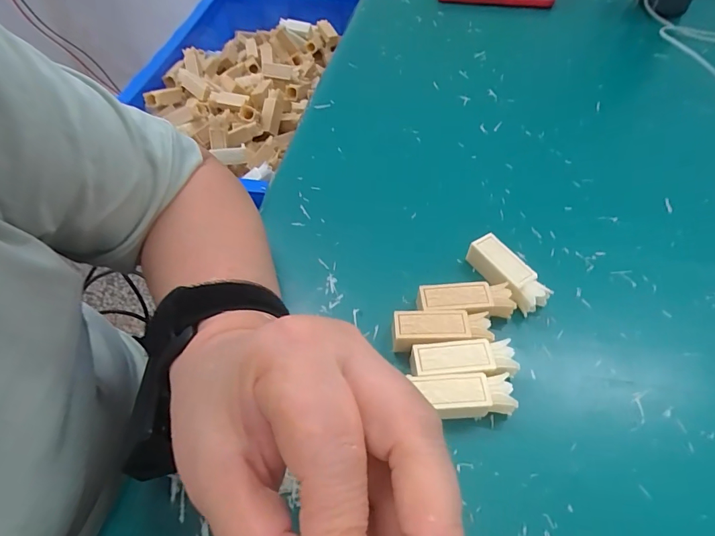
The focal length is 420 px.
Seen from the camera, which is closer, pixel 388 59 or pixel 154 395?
pixel 154 395

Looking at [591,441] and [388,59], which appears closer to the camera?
[591,441]

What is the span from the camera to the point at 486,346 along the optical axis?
0.832ft

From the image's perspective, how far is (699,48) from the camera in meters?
0.525

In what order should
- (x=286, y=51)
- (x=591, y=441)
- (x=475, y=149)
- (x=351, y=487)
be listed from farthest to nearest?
(x=286, y=51) > (x=475, y=149) > (x=591, y=441) > (x=351, y=487)

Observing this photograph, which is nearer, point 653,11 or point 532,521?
point 532,521

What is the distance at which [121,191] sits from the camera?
23.0 centimetres

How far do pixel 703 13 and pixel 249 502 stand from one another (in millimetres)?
919

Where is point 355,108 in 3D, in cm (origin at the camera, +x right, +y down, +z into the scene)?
(-0.2, -16.7, 43.9)

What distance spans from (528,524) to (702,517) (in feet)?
0.298

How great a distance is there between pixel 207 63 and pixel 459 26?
422 mm

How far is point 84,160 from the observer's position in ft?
0.685

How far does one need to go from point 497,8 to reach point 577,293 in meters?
0.507

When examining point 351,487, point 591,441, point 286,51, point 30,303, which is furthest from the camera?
point 286,51

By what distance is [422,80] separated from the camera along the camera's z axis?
47.2 centimetres

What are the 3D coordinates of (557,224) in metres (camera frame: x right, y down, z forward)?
(0.163, -0.035, 0.342)

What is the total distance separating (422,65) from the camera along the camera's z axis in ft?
1.651

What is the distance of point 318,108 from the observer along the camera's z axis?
438mm

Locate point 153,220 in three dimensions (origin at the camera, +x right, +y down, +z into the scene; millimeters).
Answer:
(-123, -29, 253)

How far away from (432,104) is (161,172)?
30.6 centimetres

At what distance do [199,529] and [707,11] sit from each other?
941 millimetres

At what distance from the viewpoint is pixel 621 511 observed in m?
0.218

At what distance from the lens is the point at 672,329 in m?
0.282
